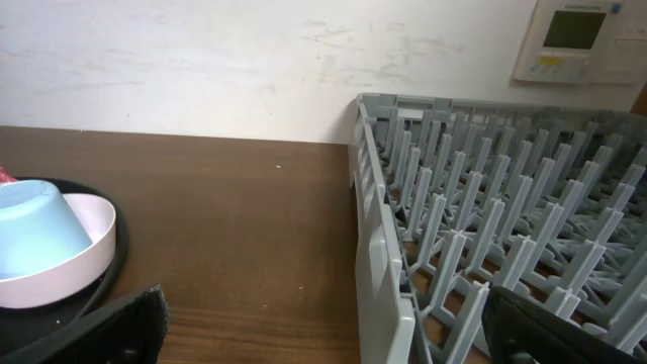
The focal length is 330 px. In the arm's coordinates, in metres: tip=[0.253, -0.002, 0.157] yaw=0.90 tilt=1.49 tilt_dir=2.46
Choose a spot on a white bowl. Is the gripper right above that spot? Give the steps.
White bowl: pixel (27, 291)
Going straight down, the gripper lands: below the picture
Gap right in the picture ≈ -0.226 m
Gap up in the picture ≈ 0.116 m
Picture right, in the arm's axes = (cos(yaw), sin(yaw)) = (cos(0.90), sin(0.90)) = (0.622, 0.783)
Picture up, in the arm's axes = (-sin(yaw), cos(yaw)) = (-0.783, 0.622)
Move = gap right × picture right + gap up × picture up = -0.226 × (0.622, 0.783) + 0.116 × (-0.783, 0.622) = (-0.231, -0.105) m
New position = tip + move = (0.253, -0.002) + (-0.231, -0.105) = (0.022, -0.107) m
Distance to move = √((-0.231)² + (-0.105)²) = 0.254 m
Lined up (within 0.02 m)? 0.254 ≥ 0.02, so no
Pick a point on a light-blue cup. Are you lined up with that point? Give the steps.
Light-blue cup: pixel (43, 236)
Going straight down, the gripper lands: below the picture
Gap right in the picture ≈ -0.221 m
Gap up in the picture ≈ 0.143 m
Picture right, in the arm's axes = (cos(yaw), sin(yaw)) = (cos(0.90), sin(0.90)) = (0.622, 0.783)
Picture up, in the arm's axes = (-sin(yaw), cos(yaw)) = (-0.783, 0.622)
Move = gap right × picture right + gap up × picture up = -0.221 × (0.622, 0.783) + 0.143 × (-0.783, 0.622) = (-0.249, -0.084) m
New position = tip + move = (0.253, -0.002) + (-0.249, -0.084) = (0.004, -0.086) m
Distance to move = √((-0.249)² + (-0.084)²) = 0.263 m
Lined up (within 0.02 m)? 0.263 ≥ 0.02, so no
